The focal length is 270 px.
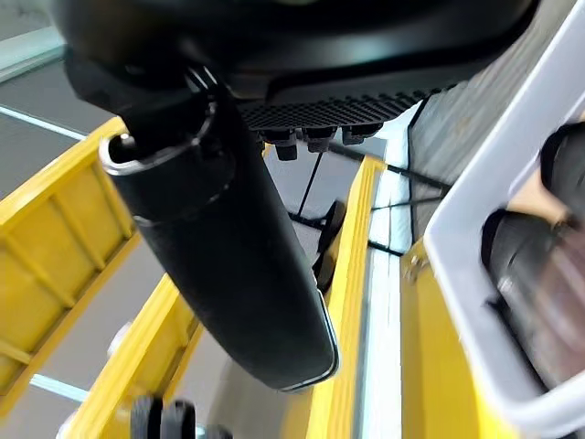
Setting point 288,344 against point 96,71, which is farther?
point 288,344

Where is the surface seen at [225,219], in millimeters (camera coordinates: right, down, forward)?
(-14, -2, 58)

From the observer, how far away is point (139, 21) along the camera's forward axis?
44 millimetres

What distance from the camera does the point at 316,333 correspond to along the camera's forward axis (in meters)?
0.082

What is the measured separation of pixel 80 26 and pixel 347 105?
5.2 centimetres

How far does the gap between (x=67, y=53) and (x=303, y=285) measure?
0.221 feet

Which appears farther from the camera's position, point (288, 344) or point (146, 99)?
point (288, 344)

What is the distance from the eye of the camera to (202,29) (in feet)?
0.150

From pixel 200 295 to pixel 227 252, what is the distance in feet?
0.047

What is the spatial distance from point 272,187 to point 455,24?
0.146 ft

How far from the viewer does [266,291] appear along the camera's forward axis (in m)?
0.069

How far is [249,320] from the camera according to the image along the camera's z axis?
2.81 inches

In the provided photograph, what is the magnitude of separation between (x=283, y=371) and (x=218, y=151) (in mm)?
67

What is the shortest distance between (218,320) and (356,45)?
0.220 feet

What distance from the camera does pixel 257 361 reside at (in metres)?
0.080

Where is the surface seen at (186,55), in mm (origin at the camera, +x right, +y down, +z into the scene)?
(-19, -31, 49)

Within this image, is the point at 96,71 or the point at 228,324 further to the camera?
the point at 228,324

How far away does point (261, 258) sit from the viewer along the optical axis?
6.5 centimetres

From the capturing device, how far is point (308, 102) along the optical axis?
6.5 cm

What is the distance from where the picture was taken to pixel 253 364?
0.081 meters

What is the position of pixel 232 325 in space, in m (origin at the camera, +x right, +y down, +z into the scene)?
(-0.015, 0.025, 0.072)
